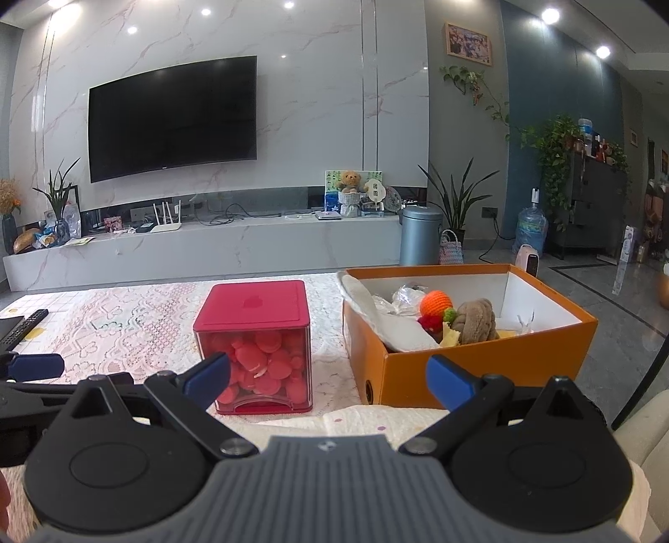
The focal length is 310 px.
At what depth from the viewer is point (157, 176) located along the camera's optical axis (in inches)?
68.34

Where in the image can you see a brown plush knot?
(478, 320)

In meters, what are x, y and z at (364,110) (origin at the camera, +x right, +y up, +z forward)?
(0.213, 1.130, 1.819)

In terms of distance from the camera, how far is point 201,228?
1698 millimetres

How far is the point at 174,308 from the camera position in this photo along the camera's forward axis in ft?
1.825

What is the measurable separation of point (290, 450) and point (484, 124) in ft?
8.367

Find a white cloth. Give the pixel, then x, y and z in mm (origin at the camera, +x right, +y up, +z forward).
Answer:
(372, 310), at (37, -25, 288)

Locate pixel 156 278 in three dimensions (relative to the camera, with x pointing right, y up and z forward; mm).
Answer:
(-1091, 33, 1737)

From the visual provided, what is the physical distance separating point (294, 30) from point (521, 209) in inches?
87.35

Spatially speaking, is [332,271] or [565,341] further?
[332,271]

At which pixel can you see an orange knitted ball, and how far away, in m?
(436, 305), 0.350 m

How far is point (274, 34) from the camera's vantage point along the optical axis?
4.971ft

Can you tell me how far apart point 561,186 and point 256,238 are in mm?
2436

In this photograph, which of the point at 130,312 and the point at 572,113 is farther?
the point at 572,113

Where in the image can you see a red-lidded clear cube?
(257, 347)

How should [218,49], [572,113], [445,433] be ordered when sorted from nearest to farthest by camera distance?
1. [445,433]
2. [218,49]
3. [572,113]

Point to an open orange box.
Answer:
[481,370]

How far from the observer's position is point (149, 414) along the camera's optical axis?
0.249 ft

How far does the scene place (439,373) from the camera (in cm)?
11.3

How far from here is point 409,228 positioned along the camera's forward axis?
1.757 m

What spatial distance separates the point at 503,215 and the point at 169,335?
8.356ft

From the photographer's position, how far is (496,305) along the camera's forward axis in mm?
487
